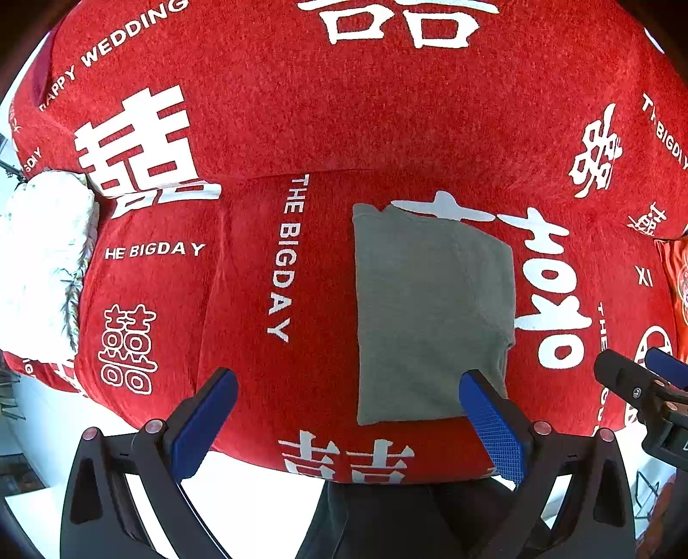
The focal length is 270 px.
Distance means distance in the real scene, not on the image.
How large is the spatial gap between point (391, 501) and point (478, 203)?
1.675 ft

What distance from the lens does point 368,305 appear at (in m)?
0.32

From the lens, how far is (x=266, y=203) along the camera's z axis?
440 millimetres

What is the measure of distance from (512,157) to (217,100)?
18.07 inches

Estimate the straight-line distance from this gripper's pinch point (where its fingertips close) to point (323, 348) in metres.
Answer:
0.23

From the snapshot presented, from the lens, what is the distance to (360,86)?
26.3cm

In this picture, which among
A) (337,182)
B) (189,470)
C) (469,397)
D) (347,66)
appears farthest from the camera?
(337,182)

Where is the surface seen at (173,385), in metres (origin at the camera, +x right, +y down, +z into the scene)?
(-0.293, 0.159, 0.364)

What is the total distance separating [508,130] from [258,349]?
1.585 ft

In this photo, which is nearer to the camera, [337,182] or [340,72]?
[340,72]

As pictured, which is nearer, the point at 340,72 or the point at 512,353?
the point at 340,72

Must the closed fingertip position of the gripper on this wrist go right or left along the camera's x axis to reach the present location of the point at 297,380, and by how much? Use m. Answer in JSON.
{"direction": "left", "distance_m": 0.064}

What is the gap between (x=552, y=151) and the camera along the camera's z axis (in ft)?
0.89

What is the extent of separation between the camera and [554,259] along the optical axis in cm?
36.7

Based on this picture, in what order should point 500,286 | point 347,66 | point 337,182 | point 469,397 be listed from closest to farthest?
1. point 469,397
2. point 347,66
3. point 500,286
4. point 337,182

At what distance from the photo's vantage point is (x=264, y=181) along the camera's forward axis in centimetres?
46.1

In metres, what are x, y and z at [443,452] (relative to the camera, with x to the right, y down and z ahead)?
(0.143, 0.230, 0.313)

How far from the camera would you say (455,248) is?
0.34 meters

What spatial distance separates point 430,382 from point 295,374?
0.580 ft

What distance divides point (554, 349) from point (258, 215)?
0.55 m

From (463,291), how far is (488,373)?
111 mm

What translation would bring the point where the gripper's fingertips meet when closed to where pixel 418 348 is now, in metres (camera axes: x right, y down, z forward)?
(0.085, 0.030, 0.164)

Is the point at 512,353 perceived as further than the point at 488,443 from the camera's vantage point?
Yes

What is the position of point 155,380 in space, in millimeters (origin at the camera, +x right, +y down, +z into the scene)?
(-335, 156, 362)

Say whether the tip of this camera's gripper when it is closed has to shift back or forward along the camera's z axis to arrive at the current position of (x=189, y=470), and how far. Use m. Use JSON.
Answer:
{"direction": "back", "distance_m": 0.066}

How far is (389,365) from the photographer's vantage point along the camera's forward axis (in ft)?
0.96

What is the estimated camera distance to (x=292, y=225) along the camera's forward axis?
1.356 feet
